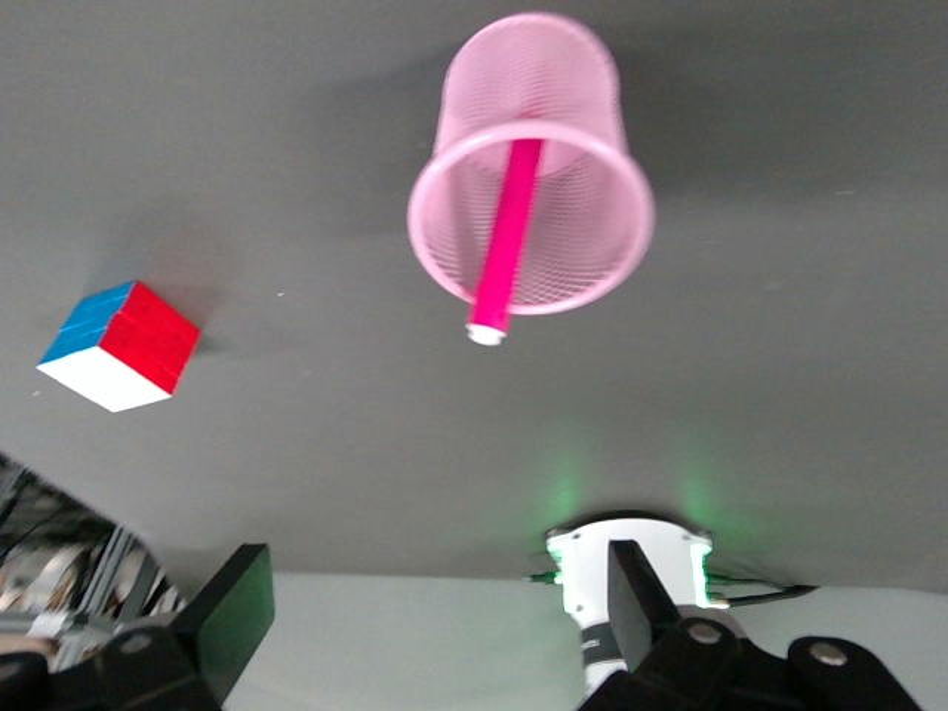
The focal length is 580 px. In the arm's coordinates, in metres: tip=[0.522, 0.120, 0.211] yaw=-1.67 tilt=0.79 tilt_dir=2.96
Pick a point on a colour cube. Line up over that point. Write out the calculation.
Colour cube: at (120, 351)
Spot straight below the gripper: (476, 274)
Gap right in the image ≈ -0.235 m
Gap up in the image ≈ -0.109 m
Image right, in the arm's axes = (cos(yaw), sin(yaw)) = (cos(-1.67), sin(-1.67)) = (-0.099, -0.995)
Image up, in the arm's axes = (-sin(yaw), cos(yaw)) = (0.995, -0.099)
Move = gap right · image right + gap up · image up = -0.235 · (-0.099, -0.995) + (-0.109) · (0.995, -0.099) = (-0.085, 0.245) m
Target = tip + move = (0.522, 0.120) + (-0.085, 0.245) = (0.437, 0.365) m
Length of the move = √((-0.085)² + 0.245²) = 0.259 m
Lined up before moving (within 0.02 m)? 0.259 ≥ 0.02, so no
